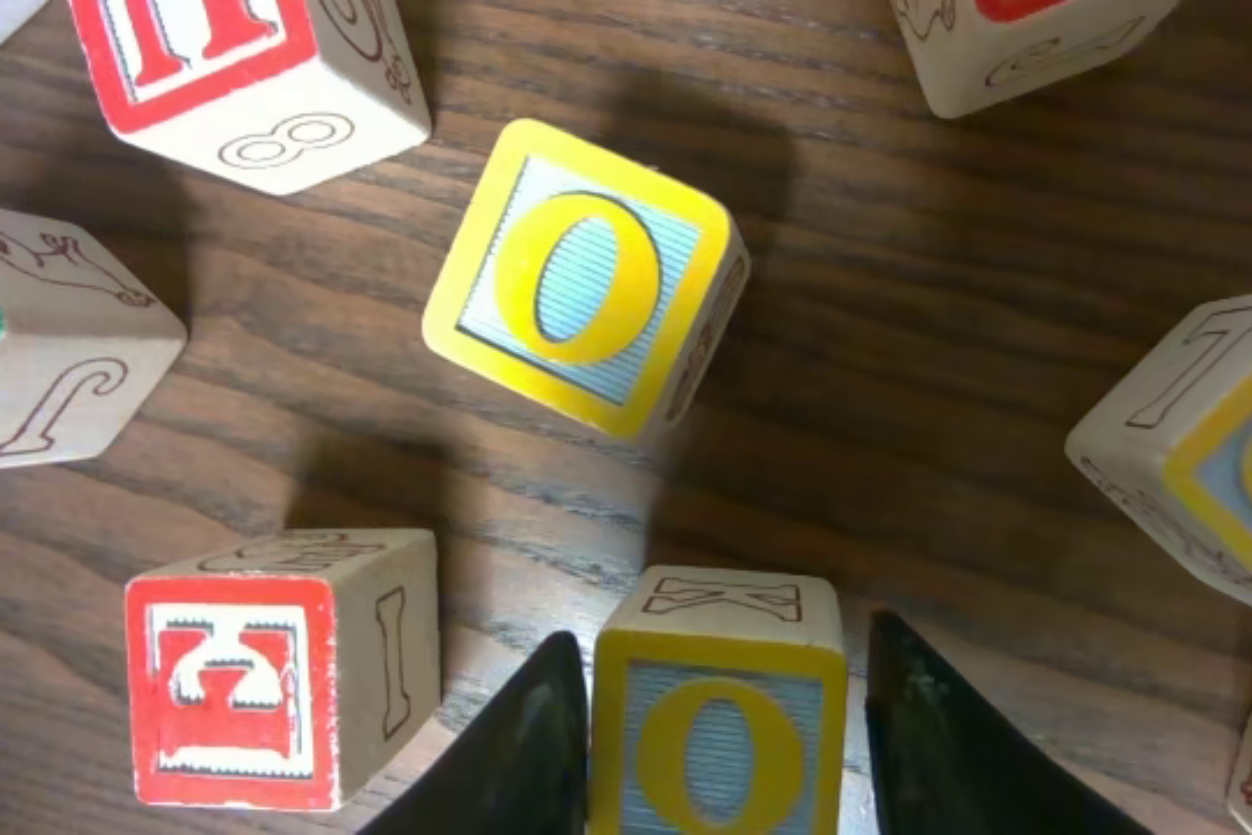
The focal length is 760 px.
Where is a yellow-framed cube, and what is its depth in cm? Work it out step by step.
Position in the image: (597, 265)
Edge pixels: (538, 400), (641, 164)
Apparent size = sqrt((641 - 538)^2 + (400 - 164)^2) = 257 px
Real size ≈ 2.9 cm
Depth = focal length * real size / apparent size = 760 * 2.9 / 257 = 8.6 cm
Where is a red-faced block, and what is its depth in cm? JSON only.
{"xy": [281, 627], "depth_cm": 9.3}
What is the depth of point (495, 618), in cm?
12.2
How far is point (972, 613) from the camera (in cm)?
11.2
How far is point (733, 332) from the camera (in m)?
0.115
